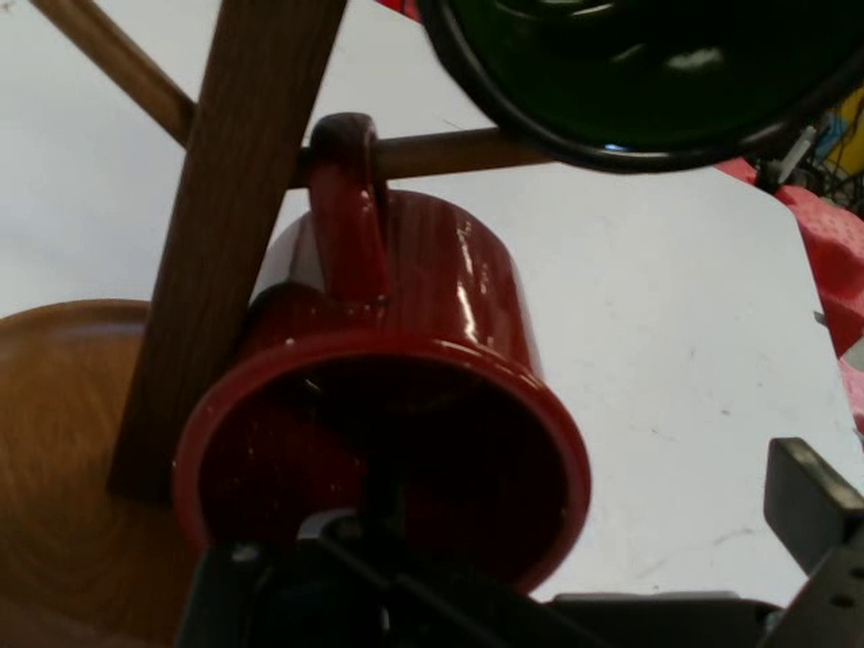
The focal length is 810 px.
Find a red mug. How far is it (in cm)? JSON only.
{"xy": [392, 350], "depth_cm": 17.2}
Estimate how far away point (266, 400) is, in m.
0.255
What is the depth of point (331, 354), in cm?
17.3
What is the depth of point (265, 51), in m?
0.153
